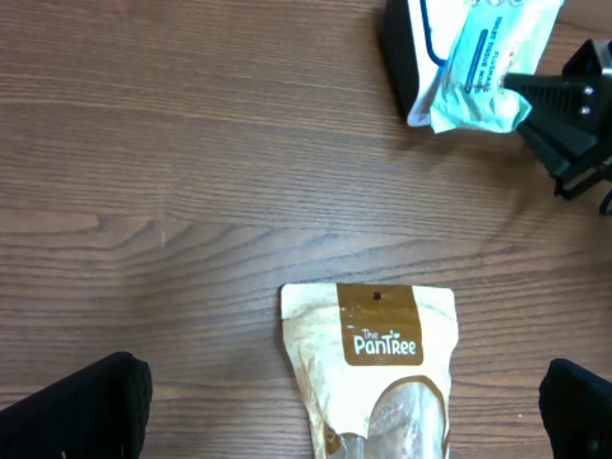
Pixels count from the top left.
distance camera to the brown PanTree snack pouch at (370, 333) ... 31.5 centimetres
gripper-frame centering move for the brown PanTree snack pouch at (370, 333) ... 2.1 centimetres right, 13.6 centimetres down
